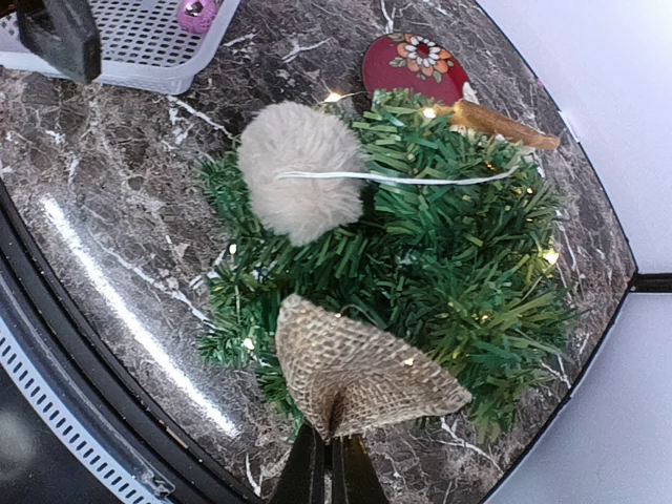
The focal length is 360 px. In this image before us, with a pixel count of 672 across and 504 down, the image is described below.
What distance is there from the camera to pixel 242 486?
32.8 cm

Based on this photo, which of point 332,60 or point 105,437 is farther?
point 332,60

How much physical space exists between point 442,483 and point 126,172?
52.8 cm

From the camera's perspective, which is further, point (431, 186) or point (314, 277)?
point (314, 277)

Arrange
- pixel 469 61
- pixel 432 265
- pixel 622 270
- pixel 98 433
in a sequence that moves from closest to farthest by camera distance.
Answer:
pixel 432 265, pixel 98 433, pixel 469 61, pixel 622 270

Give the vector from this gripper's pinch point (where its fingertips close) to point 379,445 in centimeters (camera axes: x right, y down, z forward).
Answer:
(6.1, 17.0, 27.7)

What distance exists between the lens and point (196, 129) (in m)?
0.346

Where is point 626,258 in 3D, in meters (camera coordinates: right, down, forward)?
(0.564, 0.012, 0.513)

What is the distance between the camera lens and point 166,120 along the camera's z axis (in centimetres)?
33.7

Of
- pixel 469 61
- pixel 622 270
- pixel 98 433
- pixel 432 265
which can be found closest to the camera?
pixel 432 265

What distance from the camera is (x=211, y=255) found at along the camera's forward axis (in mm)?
342

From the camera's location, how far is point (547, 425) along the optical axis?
0.452m

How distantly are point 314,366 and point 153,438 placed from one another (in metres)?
0.346

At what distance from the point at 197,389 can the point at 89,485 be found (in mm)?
188

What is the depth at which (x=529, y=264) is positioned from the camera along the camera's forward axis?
0.134 m

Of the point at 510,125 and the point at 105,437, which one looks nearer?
the point at 510,125

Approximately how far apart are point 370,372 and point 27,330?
391mm

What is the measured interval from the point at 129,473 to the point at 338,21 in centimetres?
58.7

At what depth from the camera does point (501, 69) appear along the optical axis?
0.459m

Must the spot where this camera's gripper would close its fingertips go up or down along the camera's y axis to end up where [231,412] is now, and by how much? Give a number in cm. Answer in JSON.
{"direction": "down", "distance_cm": 11.1}

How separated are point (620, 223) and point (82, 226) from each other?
2.792 ft

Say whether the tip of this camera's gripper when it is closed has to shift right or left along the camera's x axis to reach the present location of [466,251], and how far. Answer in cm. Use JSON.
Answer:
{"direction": "right", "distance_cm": 5.4}

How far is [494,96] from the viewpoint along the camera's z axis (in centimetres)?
44.9

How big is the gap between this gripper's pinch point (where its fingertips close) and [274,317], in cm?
7.8

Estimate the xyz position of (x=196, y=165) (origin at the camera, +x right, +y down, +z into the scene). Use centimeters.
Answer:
(-13.1, -8.8, 34.4)

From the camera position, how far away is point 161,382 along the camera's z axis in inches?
12.55

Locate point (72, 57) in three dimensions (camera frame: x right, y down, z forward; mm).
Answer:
(-59, -45, 61)
